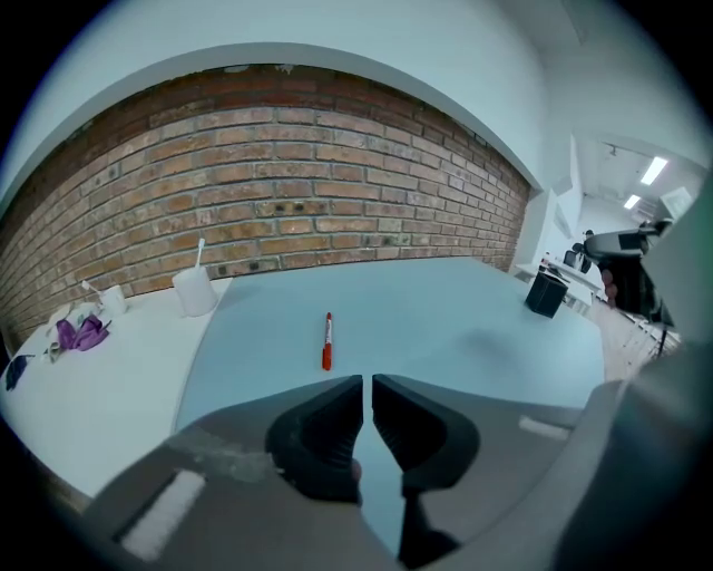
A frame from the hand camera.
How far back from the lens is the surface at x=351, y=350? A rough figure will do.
27 cm

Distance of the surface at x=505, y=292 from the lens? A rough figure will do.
51 cm

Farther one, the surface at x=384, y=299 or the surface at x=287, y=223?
The surface at x=287, y=223

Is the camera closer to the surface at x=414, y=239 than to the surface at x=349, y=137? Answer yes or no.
No

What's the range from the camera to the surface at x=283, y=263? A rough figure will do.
54 cm

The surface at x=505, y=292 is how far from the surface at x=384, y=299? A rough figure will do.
48 cm

